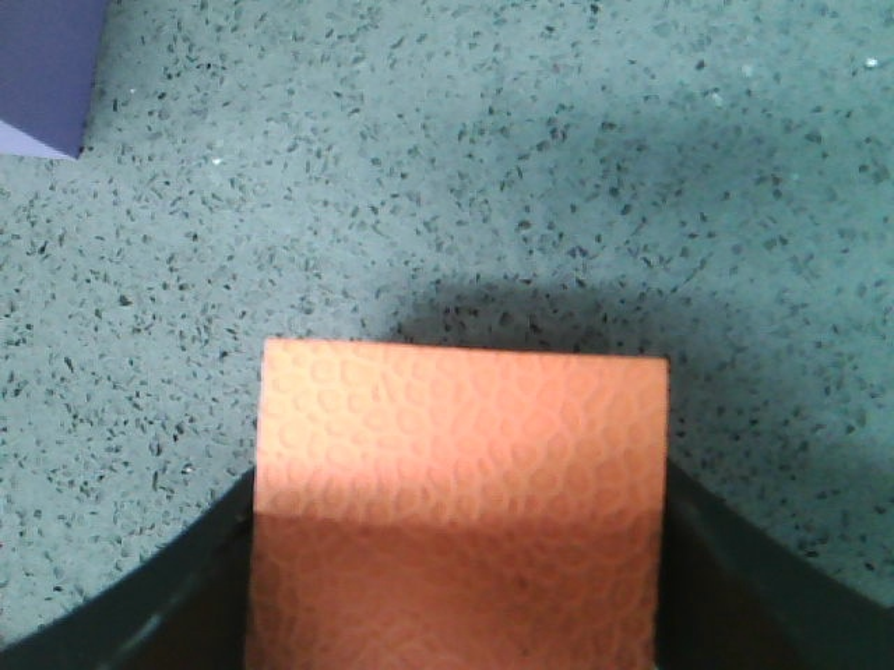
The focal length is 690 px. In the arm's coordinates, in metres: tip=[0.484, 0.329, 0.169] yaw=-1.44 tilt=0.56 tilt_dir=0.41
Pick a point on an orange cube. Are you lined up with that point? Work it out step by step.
Orange cube: at (460, 510)
Going straight down, the gripper lands at: (460, 507)
Offset right in the picture ≈ 0.004 m
Offset up in the picture ≈ 0.002 m
Picture right, in the arm's axes = (cos(yaw), sin(yaw)) = (cos(-1.44), sin(-1.44)) = (0.130, -0.991)
Picture up, in the arm's axes = (-sin(yaw), cos(yaw)) = (0.991, 0.130)
Move = offset right × picture right + offset up × picture up = 0.004 × (0.130, -0.991) + 0.002 × (0.991, 0.130) = (0.003, -0.004) m
Target = tip + move = (0.484, 0.329) + (0.003, -0.004) = (0.487, 0.325) m
Distance to move = √(0.003² + (-0.004)²) = 0.005 m
Lined up (within 0.02 m)? 0.005 < 0.02, so yes
